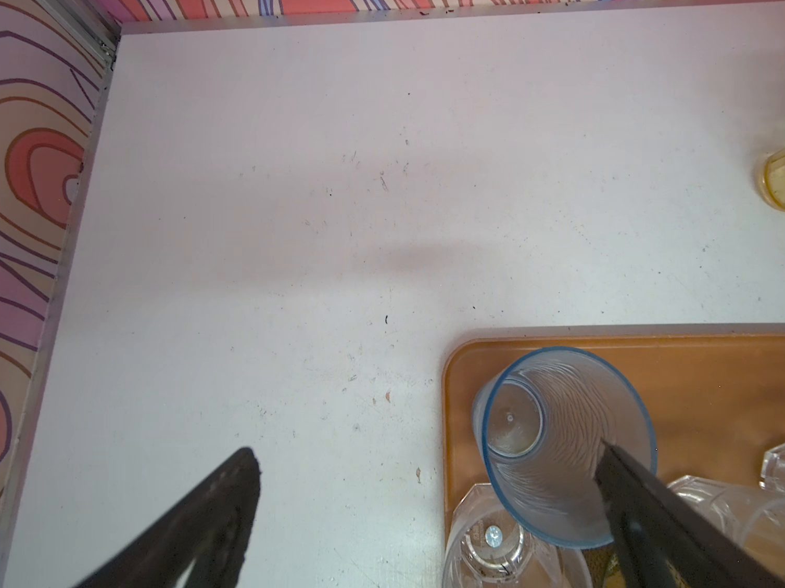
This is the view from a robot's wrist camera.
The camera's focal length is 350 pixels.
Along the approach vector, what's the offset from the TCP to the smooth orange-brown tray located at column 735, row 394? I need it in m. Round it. Something like 0.16 m.
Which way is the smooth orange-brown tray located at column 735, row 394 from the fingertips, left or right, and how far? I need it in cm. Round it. Roughly 27 cm right.
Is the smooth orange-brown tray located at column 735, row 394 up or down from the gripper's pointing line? Shift down.
